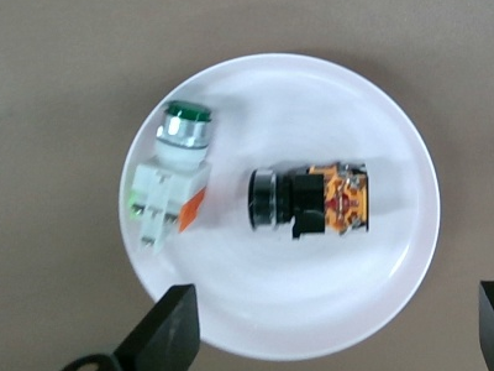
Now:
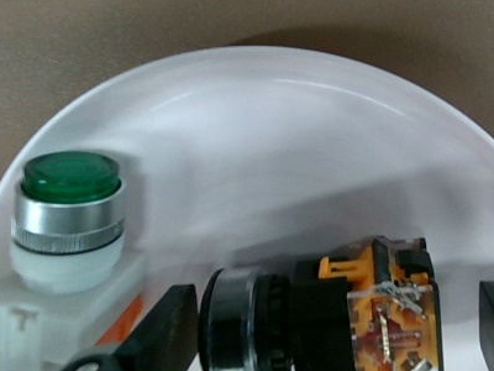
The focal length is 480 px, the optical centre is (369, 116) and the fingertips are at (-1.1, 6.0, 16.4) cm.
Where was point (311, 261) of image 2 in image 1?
[304, 169]
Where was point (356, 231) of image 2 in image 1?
[329, 157]
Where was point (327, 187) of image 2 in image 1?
[316, 131]
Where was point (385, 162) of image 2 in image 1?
[347, 121]
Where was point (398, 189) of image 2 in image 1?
[353, 137]
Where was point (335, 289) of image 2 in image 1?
[317, 177]
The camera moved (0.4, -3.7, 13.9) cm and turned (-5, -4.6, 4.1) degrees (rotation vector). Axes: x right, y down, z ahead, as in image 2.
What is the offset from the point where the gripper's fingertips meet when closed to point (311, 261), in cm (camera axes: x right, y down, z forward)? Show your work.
Same point in image 1: (304, 169)
Lens distortion: small
Corrected for the turn = (304, 169) rotated by (5, 4.6, -4.1) degrees = (346, 130)
Parallax in y = 130 - 261 = -131 px
Pixels from centre = 130 - 116 = 14 px
Depth = (focal length × move down - pixels from centre × move ahead) / parallax = (480 × (-3.7) - 14 × 13.9) / (-131) = (-1776 - 194.6) / (-131) = -1970.6 / (-131) = 15.0 cm
Right of the camera = (x - centre x) × depth / focal length = (311 - 369) × 15.0 / 480 = -1.8 cm
Down from the camera = (y - centre y) × depth / focal length = (261 - 116) × 15.0 / 480 = 4.5 cm
Offset = (right, down, depth) - fingertips = (-1.8, 4.5, 15.0) - (-1.1, 6.0, 16.4) = (-0.7, -1.5, -1.4) cm
If I closed now, would that point be between the fingertips? maybe
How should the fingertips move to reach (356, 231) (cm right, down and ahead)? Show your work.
Same point in image 1: (329, 157)
Lens distortion: small
Corrected for the turn = (329, 157) rotated by (5, 4.6, -4.1) degrees = (369, 116)
Parallax in y = 116 - 231 = -115 px
Pixels from centre = 116 - 116 = 0 px
Depth = (focal length × move down - pixels from centre × move ahead) / parallax = (480 × (-3.7) - 0 × 13.9) / (-115) = (-1776 - 0) / (-115) = -1776 / (-115) = 15.4 cm
Right of the camera = (x - centre x) × depth / focal length = (356 - 369) × 15.4 / 480 = -0.4 cm
Down from the camera = (y - centre y) × depth / focal length = (231 - 116) × 15.4 / 480 = 3.7 cm
Offset = (right, down, depth) - fingertips = (-0.4, 3.7, 15.4) - (-1.1, 6.0, 16.4) = (0.7, -2.3, -1.0) cm
If I closed now, would that point be between the fingertips? no
